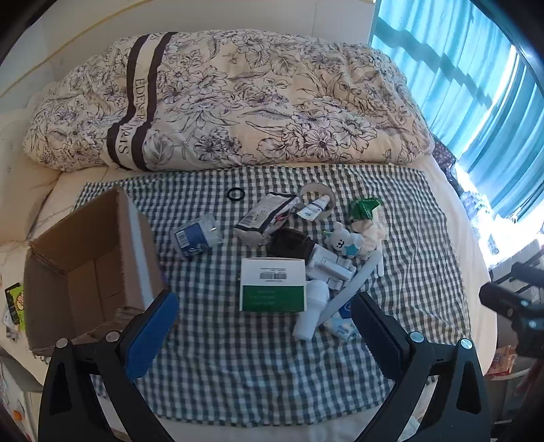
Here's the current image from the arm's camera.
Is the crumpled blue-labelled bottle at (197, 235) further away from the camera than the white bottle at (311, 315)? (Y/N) Y
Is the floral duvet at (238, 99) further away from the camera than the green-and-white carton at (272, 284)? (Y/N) Y
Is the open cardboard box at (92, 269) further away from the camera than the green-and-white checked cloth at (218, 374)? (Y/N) Y
